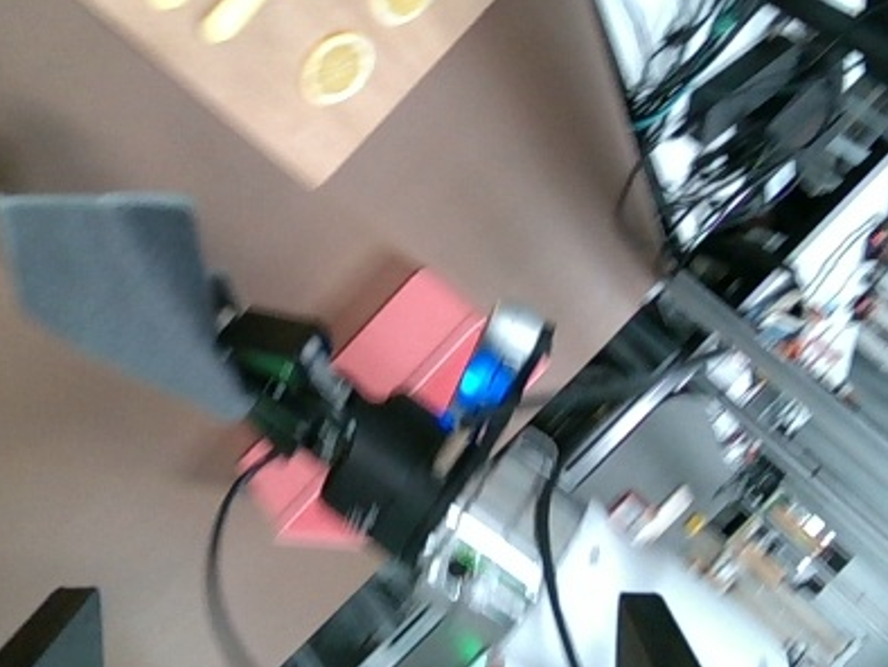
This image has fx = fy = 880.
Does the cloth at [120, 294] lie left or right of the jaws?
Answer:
left
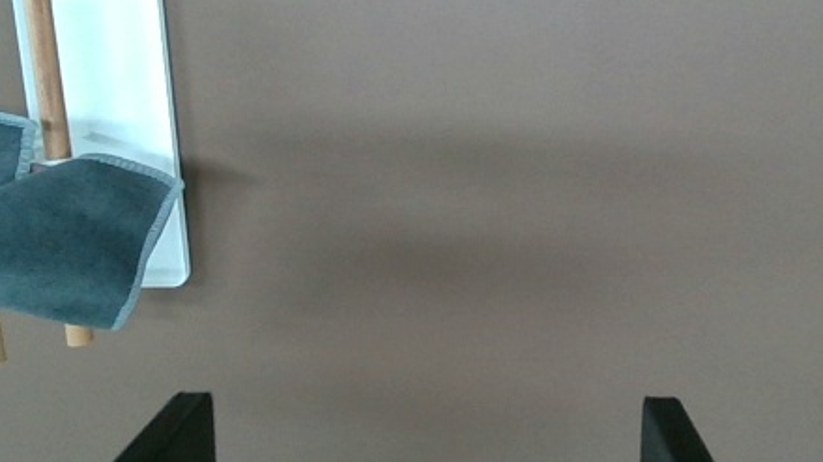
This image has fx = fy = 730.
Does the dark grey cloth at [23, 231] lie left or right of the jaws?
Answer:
left
